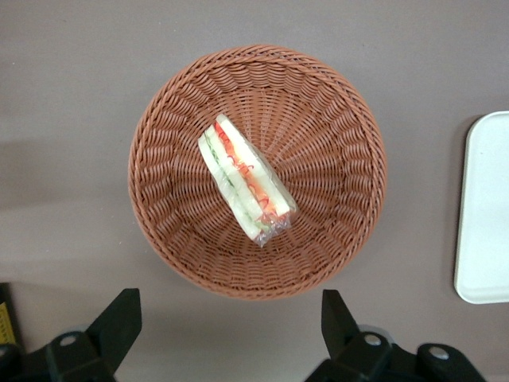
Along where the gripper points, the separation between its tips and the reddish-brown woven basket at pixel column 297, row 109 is 23 centimeters.
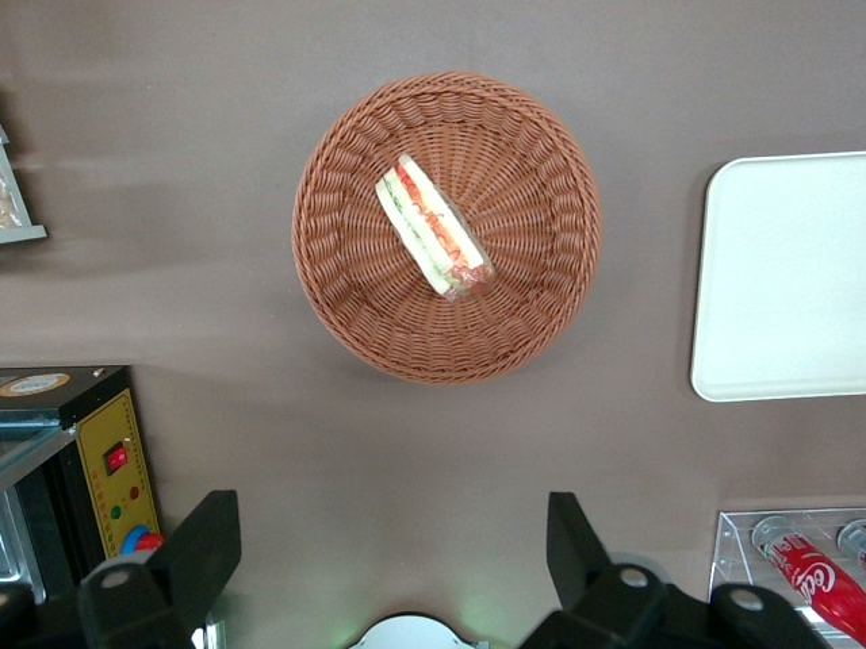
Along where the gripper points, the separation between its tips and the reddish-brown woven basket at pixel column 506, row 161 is 38 centimeters.
